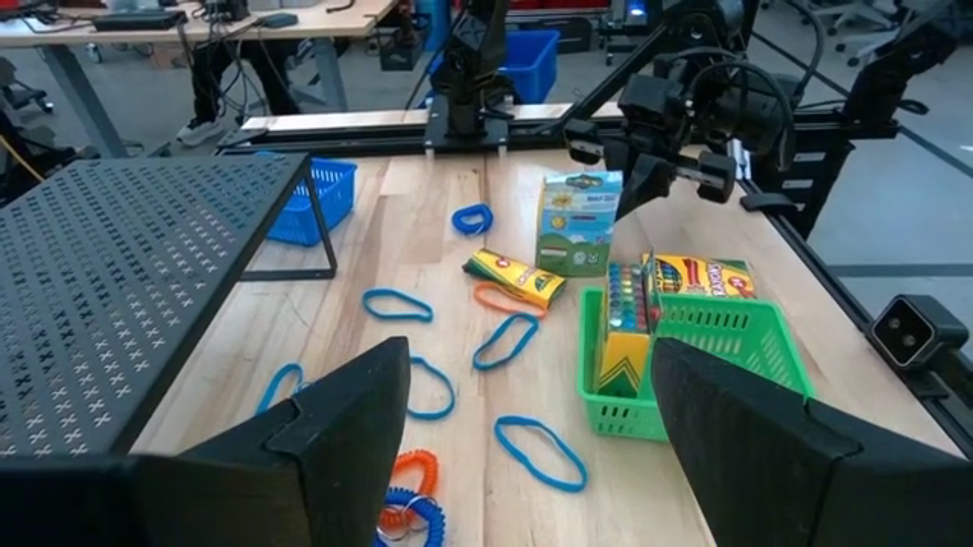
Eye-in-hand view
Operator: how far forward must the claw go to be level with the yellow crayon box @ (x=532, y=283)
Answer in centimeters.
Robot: 35 centimetres
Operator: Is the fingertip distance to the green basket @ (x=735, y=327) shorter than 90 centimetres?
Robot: yes
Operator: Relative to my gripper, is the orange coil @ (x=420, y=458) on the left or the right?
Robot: left
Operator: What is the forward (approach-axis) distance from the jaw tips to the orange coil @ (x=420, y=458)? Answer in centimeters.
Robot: 19 centimetres
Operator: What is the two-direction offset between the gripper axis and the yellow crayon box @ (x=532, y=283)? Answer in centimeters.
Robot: 3 centimetres right; 11 centimetres down
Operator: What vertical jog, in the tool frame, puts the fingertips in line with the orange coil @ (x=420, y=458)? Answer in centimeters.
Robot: 19 centimetres down
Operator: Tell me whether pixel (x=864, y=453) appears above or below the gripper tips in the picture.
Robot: below
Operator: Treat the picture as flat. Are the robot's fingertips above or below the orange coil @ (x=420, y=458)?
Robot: above
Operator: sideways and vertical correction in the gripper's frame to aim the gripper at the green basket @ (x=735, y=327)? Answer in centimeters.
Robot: 19 centimetres right; 12 centimetres down
